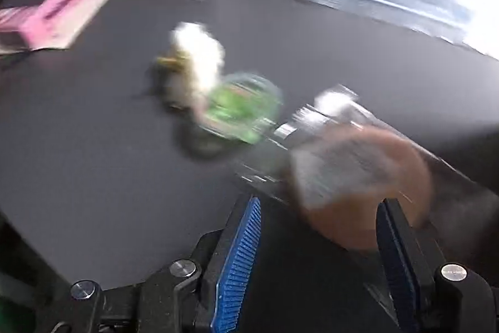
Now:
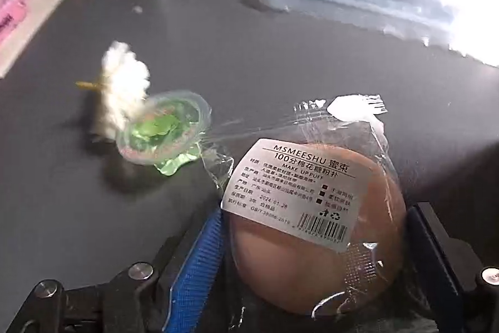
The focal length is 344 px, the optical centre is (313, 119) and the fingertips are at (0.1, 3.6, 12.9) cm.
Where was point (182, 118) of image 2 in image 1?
[255, 96]
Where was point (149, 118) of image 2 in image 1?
[226, 93]
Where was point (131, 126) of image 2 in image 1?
[209, 97]
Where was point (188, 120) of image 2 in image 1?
[261, 97]
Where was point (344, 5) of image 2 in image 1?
[378, 4]
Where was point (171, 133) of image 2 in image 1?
[246, 107]
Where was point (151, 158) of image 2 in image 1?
[228, 128]
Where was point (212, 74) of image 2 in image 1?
[266, 56]
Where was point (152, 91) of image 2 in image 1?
[227, 69]
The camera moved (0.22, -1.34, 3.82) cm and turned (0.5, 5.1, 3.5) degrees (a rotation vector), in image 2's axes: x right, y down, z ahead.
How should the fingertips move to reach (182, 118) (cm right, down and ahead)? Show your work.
Same point in image 1: (255, 96)
Lens distortion: too large to triangulate
Estimated depth ≈ 15.5 cm
Right of the camera ≈ -6.2 cm
Down from the camera ≈ 0.0 cm
From the fingertips = (right, down, depth) − fingertips = (-6.2, 0.0, 15.5) − (0.1, 3.6, 12.9) = (-6.3, -3.6, 2.6) cm
Would the fingertips close on that exact spot? no
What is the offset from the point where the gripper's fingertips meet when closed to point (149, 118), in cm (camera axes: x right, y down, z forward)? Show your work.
Same point in image 1: (226, 93)
Lens distortion: too large to triangulate
Estimated depth ≈ 15.2 cm
Right of the camera ≈ -7.9 cm
Down from the camera ≈ 0.0 cm
From the fingertips = (right, down, depth) − fingertips = (-7.9, 0.0, 15.2) − (0.1, 3.6, 12.9) = (-8.0, -3.6, 2.3) cm
Would the fingertips close on that exact spot? no
